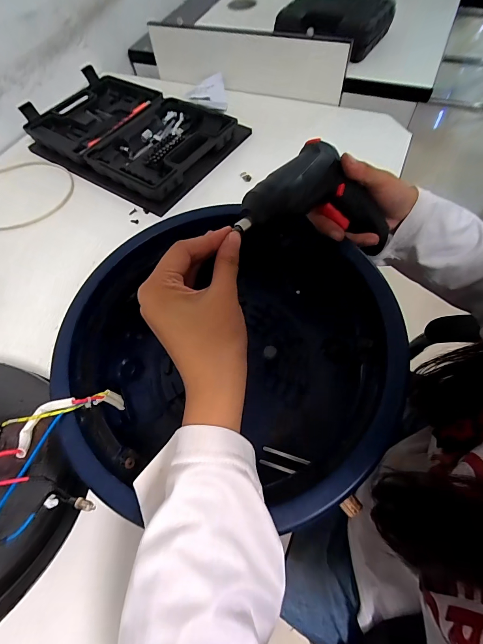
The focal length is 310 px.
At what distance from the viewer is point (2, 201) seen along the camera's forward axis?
50.1cm

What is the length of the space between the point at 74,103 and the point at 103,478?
0.683 meters

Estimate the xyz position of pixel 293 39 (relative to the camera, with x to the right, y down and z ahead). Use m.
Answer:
(0.087, -0.474, 0.513)

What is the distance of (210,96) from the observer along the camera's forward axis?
640 millimetres

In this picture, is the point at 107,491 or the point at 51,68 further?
the point at 51,68

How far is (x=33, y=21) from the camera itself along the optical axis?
561mm

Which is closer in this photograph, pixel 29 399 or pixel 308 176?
pixel 308 176

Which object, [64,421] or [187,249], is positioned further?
[64,421]

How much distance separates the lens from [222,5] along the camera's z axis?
2.691 ft

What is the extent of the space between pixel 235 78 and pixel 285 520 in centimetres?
74.2

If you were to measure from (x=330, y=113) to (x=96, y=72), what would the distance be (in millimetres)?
496

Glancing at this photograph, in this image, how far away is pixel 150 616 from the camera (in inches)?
5.68

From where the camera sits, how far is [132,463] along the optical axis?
9.60 inches

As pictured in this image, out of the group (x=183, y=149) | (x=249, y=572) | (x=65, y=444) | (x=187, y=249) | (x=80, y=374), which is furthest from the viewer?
(x=183, y=149)

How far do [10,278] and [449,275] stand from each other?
580 millimetres

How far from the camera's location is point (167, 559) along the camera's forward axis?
152mm

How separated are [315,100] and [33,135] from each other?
1.718ft

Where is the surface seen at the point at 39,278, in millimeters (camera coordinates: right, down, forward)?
(-288, -63, 436)

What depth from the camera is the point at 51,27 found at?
58.8 cm

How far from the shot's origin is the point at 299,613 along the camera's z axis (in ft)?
1.321

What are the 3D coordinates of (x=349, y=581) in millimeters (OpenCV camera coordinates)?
(137, 327, 386)

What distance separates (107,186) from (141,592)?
0.529 metres

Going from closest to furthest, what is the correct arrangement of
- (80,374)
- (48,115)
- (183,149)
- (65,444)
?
(65,444) < (80,374) < (183,149) < (48,115)
